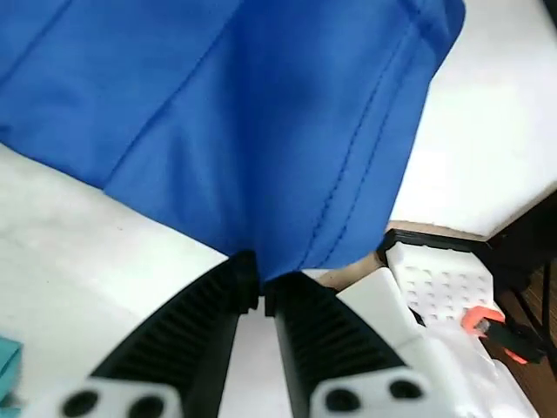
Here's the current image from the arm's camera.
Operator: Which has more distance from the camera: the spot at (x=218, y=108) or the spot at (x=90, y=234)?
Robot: spot at (x=90, y=234)
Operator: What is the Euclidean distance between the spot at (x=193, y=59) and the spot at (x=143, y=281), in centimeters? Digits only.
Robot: 12.3
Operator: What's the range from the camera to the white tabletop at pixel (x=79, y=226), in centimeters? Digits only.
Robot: 19.6
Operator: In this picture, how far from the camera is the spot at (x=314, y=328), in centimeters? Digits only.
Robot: 9.9
